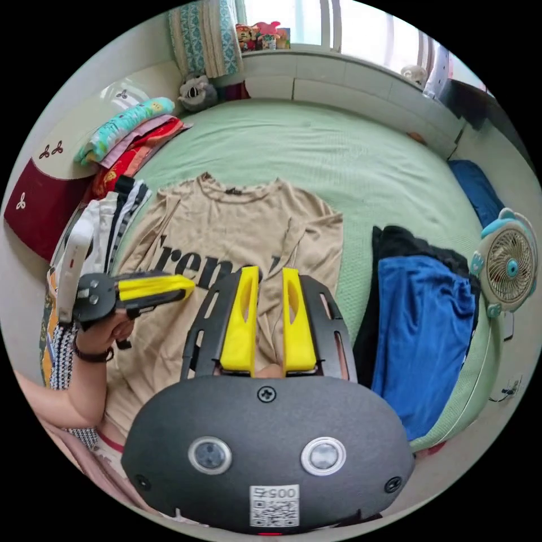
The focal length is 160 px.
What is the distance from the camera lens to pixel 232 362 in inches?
2.35

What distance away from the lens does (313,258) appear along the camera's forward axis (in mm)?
273

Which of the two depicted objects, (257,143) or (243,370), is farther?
(257,143)

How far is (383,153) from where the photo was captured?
0.44m

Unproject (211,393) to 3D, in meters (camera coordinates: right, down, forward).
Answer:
(-0.021, 0.041, 0.043)

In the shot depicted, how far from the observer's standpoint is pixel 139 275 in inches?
8.07

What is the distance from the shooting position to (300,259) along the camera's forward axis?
275 mm

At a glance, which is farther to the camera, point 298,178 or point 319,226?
point 298,178

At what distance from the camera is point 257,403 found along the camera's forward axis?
0.137 feet

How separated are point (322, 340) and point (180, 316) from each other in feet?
0.90

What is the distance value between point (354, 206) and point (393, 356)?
0.31 m

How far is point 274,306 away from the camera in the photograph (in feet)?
0.83

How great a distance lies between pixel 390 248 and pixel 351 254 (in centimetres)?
7.6

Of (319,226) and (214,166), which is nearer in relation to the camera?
(319,226)

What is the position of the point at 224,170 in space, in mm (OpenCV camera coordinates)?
(-136, -292, 377)

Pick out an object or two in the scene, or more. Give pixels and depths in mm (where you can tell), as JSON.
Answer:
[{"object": "small fan", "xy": [508, 265]}, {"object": "soft toy", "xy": [195, 93]}, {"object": "bed", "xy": [339, 152], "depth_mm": 427}]

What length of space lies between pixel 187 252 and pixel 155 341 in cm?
19.1

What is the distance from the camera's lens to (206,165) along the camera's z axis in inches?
15.55
